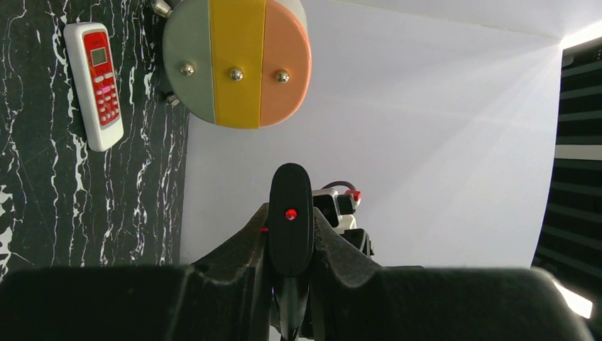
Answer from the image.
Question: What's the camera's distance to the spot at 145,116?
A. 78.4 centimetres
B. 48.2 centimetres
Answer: B

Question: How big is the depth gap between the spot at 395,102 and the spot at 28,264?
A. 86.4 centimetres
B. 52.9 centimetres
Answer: B

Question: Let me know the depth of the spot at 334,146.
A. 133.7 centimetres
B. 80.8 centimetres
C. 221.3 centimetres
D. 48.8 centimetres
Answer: B

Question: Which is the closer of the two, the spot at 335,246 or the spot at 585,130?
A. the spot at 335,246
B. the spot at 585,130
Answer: A

